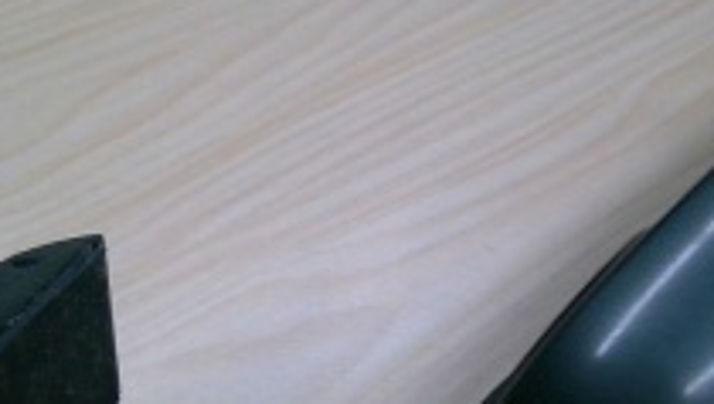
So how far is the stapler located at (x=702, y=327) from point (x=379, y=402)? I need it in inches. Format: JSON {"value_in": 3.5}
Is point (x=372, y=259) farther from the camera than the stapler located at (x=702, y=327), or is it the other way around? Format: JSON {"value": "point (x=372, y=259)"}
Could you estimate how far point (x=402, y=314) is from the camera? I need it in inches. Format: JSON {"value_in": 8.6}
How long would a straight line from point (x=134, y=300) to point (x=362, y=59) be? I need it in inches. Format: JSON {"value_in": 5.1}
